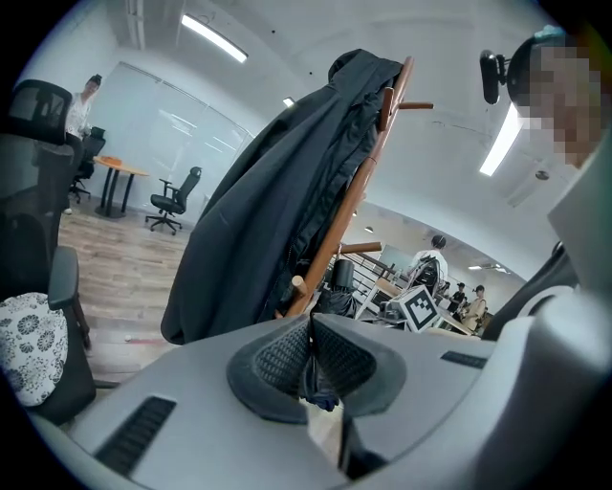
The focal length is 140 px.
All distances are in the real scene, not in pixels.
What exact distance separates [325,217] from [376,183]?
351.1 centimetres

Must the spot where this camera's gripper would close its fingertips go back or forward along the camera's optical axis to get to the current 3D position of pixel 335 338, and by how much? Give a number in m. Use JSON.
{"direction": "back", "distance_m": 0.035}

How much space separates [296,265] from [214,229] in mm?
176

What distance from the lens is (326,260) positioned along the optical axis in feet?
0.942

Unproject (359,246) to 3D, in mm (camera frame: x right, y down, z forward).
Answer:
(97, 4, 266)

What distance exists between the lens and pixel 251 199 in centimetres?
19.4

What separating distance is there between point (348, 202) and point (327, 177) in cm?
6.3

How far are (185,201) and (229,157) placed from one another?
148.7cm

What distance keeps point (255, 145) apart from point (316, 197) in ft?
0.455

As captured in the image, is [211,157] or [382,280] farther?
[211,157]

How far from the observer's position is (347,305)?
23.2 cm

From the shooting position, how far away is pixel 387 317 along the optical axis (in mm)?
231

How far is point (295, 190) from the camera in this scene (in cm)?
23.8

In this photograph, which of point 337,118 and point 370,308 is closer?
point 337,118

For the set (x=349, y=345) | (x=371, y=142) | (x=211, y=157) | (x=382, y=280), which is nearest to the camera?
(x=349, y=345)

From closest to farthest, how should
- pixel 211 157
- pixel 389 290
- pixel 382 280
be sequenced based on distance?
1. pixel 389 290
2. pixel 382 280
3. pixel 211 157

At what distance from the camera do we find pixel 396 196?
281.2cm

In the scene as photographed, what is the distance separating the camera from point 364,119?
22.9 cm

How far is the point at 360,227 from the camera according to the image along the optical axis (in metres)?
4.342

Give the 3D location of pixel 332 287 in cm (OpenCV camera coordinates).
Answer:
(4.5, 8.1, 26.2)

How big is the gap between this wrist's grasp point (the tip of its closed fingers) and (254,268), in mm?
163

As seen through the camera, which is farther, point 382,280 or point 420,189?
point 420,189

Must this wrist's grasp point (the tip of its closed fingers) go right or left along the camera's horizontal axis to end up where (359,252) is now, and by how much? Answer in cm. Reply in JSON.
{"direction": "right", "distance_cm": 8.9}

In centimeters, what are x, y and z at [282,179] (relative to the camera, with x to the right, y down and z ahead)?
(-4.1, -10.5, 22.1)

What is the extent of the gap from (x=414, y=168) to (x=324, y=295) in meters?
3.627

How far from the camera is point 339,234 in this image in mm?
279

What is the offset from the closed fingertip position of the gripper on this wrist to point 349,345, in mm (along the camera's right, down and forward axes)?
(13, -1, -46)
